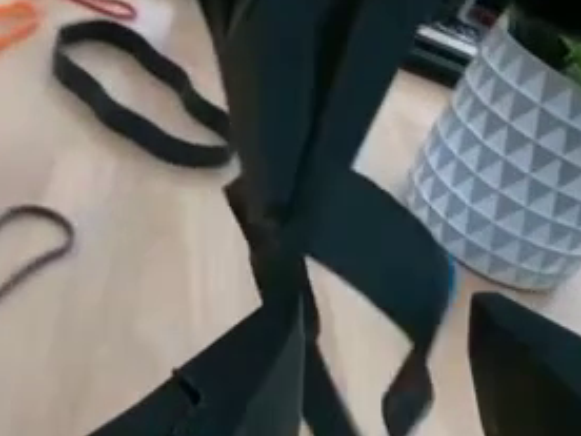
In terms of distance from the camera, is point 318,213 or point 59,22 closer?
point 318,213

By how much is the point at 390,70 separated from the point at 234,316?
19.9 cm

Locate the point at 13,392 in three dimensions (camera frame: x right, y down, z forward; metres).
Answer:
(-0.091, 0.058, 0.230)

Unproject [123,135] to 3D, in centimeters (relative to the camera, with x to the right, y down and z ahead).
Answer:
(-9.0, -4.5, 37.4)

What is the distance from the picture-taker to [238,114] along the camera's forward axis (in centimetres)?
11.9

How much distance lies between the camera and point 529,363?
0.265 feet

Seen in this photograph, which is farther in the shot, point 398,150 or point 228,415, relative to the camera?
point 398,150

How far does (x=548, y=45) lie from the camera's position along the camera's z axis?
1.262ft

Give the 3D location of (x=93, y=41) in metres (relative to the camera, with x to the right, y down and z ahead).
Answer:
(-0.127, -0.115, 0.447)

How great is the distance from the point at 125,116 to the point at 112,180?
4.9 cm

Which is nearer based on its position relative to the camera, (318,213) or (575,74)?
(318,213)

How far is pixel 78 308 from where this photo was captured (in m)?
0.269

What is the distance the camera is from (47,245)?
0.947 feet

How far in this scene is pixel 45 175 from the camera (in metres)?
0.322

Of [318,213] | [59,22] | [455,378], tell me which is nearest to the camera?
[318,213]

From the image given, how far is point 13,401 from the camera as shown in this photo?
0.227 metres

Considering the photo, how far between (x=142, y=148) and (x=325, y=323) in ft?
0.456

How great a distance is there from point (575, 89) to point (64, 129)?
26.6cm

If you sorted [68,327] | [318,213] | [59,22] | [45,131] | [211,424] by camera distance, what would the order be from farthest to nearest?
[59,22] > [45,131] > [68,327] > [318,213] > [211,424]

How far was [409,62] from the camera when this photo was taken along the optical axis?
0.656m

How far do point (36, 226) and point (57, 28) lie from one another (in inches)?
7.75

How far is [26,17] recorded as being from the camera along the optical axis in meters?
0.433

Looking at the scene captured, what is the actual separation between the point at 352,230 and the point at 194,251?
202mm
